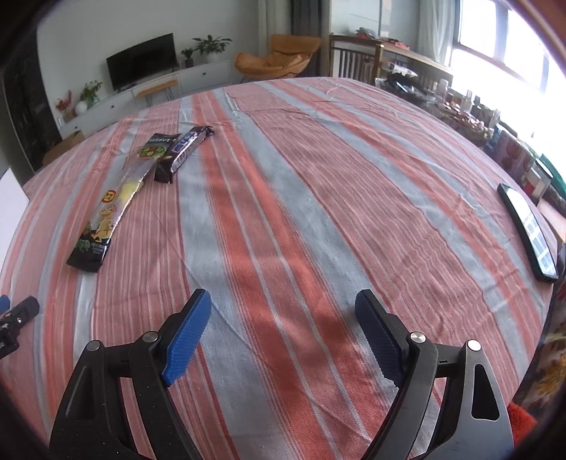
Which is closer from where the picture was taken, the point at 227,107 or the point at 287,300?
the point at 287,300

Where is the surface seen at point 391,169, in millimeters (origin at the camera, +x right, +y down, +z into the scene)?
(124, -73, 217)

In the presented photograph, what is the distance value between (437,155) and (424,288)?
23.7 cm

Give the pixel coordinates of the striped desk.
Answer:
(317, 212)

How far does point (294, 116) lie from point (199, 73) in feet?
8.869

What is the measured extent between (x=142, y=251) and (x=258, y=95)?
0.404 meters

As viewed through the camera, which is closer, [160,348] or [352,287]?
[160,348]

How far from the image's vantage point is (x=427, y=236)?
6.21 inches

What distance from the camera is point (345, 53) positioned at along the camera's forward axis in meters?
1.616

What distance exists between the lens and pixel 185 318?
8.5 cm

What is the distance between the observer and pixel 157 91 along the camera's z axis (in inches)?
76.37

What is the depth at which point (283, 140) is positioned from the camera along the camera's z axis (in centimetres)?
25.3

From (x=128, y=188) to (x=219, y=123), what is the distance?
0.178 m

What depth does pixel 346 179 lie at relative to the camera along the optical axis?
20.3 cm

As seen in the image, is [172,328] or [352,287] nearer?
[172,328]

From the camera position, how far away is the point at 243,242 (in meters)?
0.157

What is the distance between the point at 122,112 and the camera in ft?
6.202

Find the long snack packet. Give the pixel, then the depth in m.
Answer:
[110,208], 0.167 m

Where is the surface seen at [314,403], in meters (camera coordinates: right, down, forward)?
(0.018, 0.089, 0.089)
